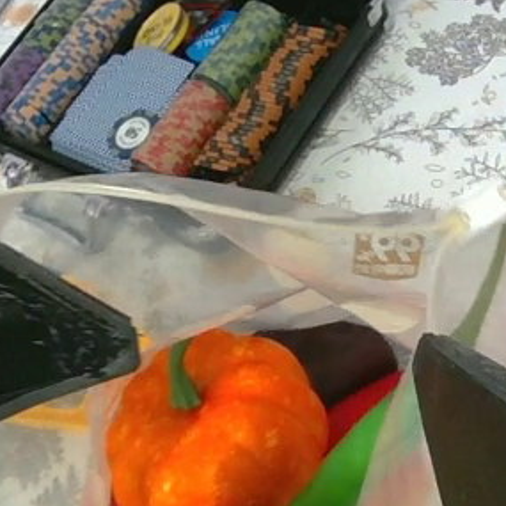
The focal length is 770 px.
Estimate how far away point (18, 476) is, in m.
0.470
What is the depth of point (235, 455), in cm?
24.9
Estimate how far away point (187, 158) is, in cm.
49.4
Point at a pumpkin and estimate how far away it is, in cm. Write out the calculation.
Location: (217, 434)
Edges: (106, 457), (319, 399)
Span in pixels = sqrt((319 - 106)^2 + (457 - 399)^2) = 221 px
Physical span: about 7.8 cm
Distance from the camera = focal length * physical span / span in pixels = 770 * 7.8 / 221 = 27.2 cm
